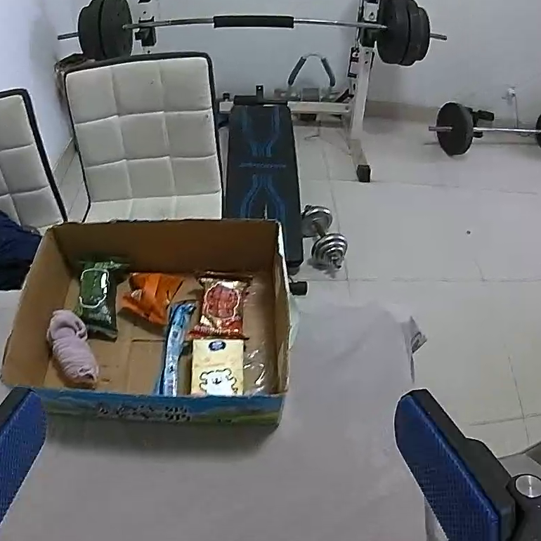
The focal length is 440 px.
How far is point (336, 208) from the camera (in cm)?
167.6
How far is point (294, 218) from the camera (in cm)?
146.8
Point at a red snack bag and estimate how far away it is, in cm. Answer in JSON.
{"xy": [223, 295], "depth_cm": 56.8}
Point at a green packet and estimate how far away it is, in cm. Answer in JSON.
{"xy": [95, 308], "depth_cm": 55.9}
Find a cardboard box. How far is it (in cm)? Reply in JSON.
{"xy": [180, 247], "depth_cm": 59.2}
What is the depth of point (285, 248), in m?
1.406
